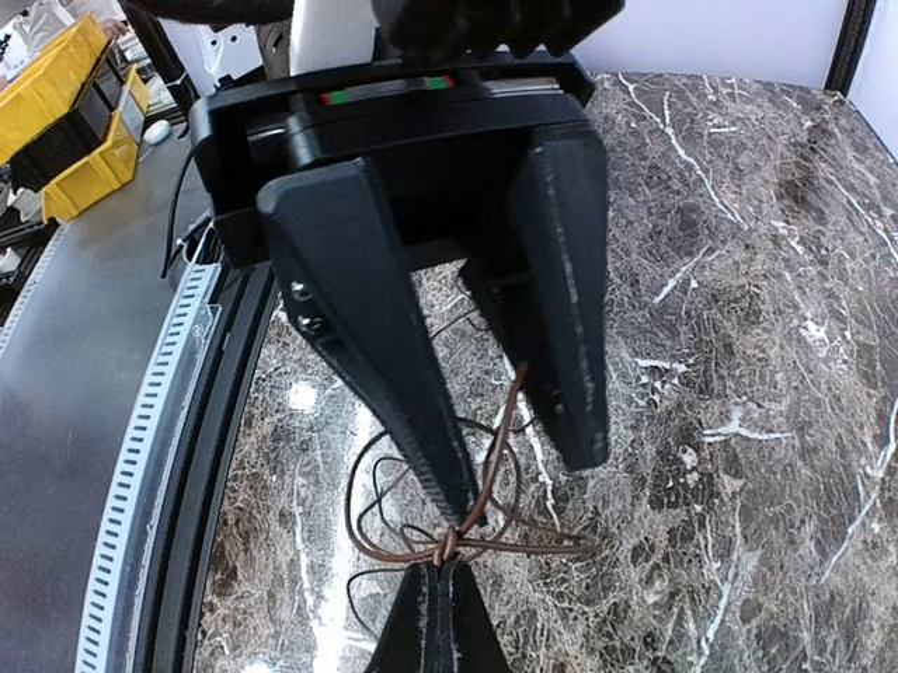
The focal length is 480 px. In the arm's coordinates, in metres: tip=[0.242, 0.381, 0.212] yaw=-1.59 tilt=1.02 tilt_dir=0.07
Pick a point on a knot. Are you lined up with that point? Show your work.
Knot: at (446, 547)
Where the gripper would land if lowered vertically: (488, 598)
Gap right in the picture ≈ 0.003 m
Gap up in the picture ≈ 0.006 m
Picture right, in the arm's axes = (cos(yaw), sin(yaw)) = (cos(-1.59), sin(-1.59)) = (-0.019, -1.000)
Picture up, in the arm's axes = (-sin(yaw), cos(yaw)) = (1.000, -0.019)
Move = gap right × picture right + gap up × picture up = 0.003 × (-0.019, -1.000) + 0.006 × (1.000, -0.019) = (0.006, -0.003) m
Goal = tip + move = (0.242, 0.381) + (0.006, -0.003) = (0.248, 0.378) m
Distance to move = √(0.006² + (-0.003)²) = 0.007 m
Lined up (within 0.02 m)? 0.007 < 0.02, so yes
